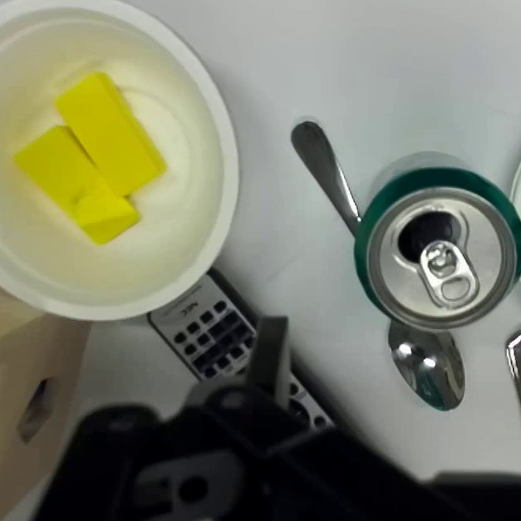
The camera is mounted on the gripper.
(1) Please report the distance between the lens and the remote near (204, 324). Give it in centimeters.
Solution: 34.1 centimeters
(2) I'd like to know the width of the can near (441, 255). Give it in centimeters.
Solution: 6.5 centimeters
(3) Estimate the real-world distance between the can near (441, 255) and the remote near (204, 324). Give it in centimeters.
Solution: 15.7 centimeters
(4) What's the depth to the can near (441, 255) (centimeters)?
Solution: 24.0 centimeters
